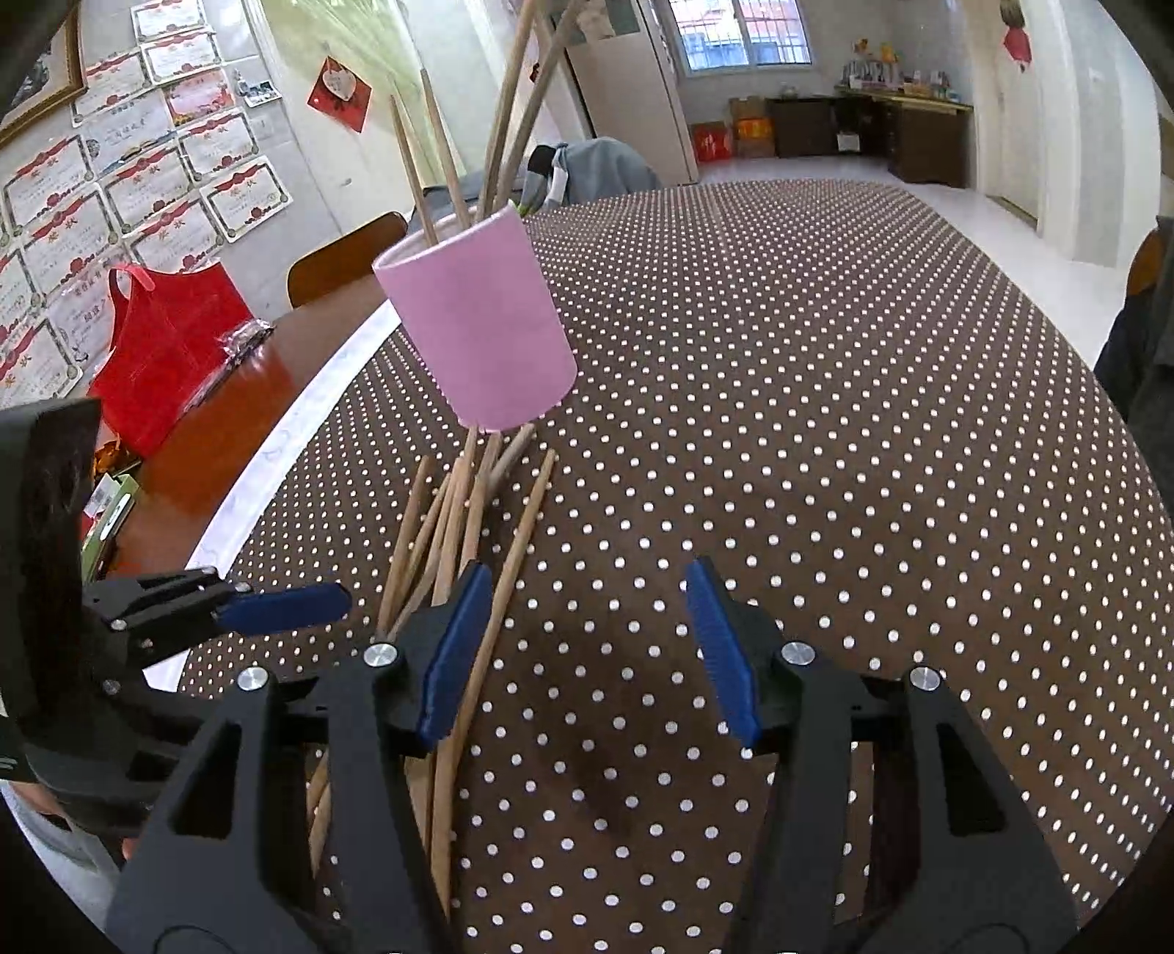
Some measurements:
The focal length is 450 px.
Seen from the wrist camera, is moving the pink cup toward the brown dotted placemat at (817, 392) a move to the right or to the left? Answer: Right
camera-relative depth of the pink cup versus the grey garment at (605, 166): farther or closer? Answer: Closer
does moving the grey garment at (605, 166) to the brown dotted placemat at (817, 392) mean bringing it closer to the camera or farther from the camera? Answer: Closer
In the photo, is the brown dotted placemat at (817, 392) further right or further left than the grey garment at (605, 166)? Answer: Right
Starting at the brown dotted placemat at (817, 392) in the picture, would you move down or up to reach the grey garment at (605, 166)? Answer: Up
